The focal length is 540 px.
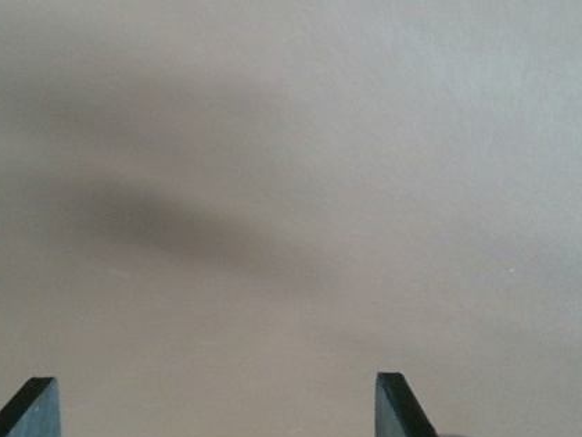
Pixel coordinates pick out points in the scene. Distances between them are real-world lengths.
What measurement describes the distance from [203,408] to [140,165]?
0.499 feet

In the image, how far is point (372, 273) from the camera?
0.308 meters

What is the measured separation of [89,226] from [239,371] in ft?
0.398

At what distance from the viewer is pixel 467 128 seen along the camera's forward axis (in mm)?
287

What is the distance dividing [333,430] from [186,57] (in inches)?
9.28

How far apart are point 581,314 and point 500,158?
0.106 m

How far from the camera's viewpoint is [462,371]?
0.329m

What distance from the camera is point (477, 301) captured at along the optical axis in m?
0.317

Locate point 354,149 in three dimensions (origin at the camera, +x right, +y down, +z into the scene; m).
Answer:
(0.033, -0.037, 0.287)

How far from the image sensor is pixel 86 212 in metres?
0.289

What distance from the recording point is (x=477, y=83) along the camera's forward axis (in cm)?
28.0

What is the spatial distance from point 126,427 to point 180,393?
4.2 centimetres

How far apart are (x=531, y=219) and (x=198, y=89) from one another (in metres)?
0.194

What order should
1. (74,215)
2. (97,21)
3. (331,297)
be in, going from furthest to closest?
(331,297)
(74,215)
(97,21)

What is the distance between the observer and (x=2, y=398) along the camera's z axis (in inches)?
12.61

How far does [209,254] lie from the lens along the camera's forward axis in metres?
0.300

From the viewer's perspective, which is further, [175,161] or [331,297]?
[331,297]

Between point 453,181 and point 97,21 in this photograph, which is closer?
point 97,21

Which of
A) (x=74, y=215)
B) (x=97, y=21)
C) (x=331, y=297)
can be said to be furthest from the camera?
(x=331, y=297)

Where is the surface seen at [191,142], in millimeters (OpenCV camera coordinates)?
(-53, -41, 281)

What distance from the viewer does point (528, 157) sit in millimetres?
293

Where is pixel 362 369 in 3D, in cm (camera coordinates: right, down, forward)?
(4.1, 8.8, 32.6)

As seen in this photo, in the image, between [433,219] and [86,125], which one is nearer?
[86,125]
